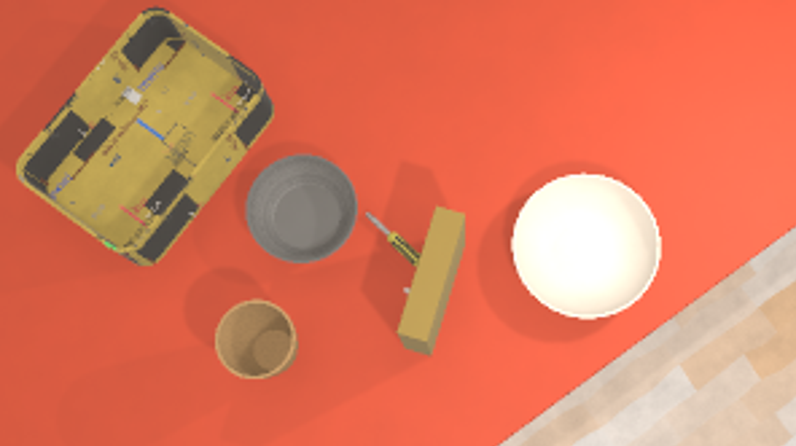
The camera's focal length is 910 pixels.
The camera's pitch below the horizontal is 74°.
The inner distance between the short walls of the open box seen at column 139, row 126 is 272 mm.
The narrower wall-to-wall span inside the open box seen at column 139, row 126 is 179 mm.
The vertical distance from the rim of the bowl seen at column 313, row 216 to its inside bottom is 41 mm.
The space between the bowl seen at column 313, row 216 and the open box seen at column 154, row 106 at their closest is 50 mm.
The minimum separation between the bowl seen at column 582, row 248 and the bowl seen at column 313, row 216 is 198 mm.
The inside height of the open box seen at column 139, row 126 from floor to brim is 78 mm.
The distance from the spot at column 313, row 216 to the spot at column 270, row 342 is 173 mm.
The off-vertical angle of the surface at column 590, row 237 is 89°.
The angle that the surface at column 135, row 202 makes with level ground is 0°.
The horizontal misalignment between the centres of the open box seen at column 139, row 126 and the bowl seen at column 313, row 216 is 218 mm.
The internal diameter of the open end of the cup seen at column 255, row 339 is 85 mm.
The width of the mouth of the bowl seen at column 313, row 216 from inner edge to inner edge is 136 mm.
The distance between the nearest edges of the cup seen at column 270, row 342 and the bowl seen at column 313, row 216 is 70 mm.
